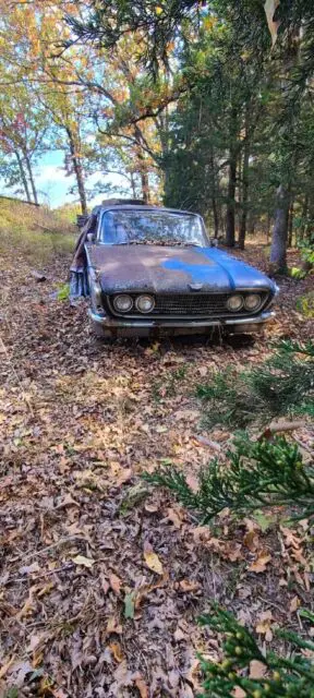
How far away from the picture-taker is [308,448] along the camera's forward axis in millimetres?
2727

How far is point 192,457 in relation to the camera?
2889 millimetres

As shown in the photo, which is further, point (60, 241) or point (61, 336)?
point (60, 241)

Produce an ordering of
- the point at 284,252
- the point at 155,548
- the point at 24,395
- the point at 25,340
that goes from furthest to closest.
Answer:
1. the point at 284,252
2. the point at 25,340
3. the point at 24,395
4. the point at 155,548

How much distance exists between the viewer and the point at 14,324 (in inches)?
218

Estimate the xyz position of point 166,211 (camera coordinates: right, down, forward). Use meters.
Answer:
(0.15, -2.21, 5.86)

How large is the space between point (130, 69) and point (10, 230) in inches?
262

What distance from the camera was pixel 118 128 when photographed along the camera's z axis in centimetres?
1137

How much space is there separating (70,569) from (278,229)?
8.32m

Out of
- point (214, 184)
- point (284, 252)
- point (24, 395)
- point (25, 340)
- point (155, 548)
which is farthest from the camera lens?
point (214, 184)

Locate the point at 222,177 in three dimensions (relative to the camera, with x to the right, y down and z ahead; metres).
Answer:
(2.25, -5.85, 12.45)

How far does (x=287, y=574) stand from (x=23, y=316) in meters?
5.06

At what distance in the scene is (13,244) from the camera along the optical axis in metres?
11.5

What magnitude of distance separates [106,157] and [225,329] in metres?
16.6

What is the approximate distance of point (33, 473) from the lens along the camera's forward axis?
9.04 ft

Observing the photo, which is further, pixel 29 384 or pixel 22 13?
pixel 22 13

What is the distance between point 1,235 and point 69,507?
39.2 ft

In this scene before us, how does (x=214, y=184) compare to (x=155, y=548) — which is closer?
(x=155, y=548)

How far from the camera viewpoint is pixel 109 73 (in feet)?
44.9

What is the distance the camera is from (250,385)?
1.72 meters

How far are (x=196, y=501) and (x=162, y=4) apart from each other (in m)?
2.22

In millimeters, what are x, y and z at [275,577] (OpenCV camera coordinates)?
(661, 1275, 2039)

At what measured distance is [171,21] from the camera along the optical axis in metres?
1.91
